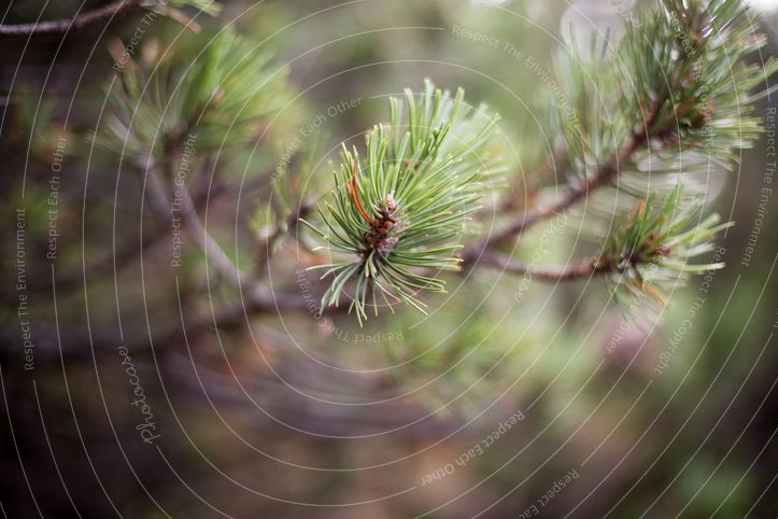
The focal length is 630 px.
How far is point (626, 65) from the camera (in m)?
0.269
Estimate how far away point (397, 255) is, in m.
0.237
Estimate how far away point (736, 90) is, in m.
0.254
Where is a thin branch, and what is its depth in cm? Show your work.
Position in the image: (575, 190)
Endpoints: (467, 263), (663, 101)
Span in the image = sqrt((663 - 467)**2 + (263 - 101)**2) = 254 px
Actual span ~ 11.3 cm
Distance from the camera = focal length * actual span / span in the image = 630 * 11.3 / 254 = 28.0 cm
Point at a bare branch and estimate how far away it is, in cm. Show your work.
Position in the image: (551, 271)
Endpoints: (477, 263), (613, 269)
Span in the image = sqrt((613 - 477)**2 + (269 - 263)**2) = 136 px
Actual span ~ 5.8 cm
Distance from the camera = focal length * actual span / span in the image = 630 * 5.8 / 136 = 26.9 cm
